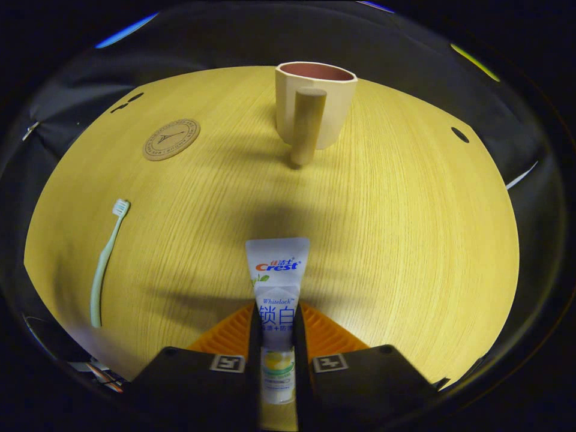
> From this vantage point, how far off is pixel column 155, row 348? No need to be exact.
approximately 4in
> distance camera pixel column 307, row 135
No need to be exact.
approximately 5in
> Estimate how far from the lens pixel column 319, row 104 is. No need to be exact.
approximately 4in
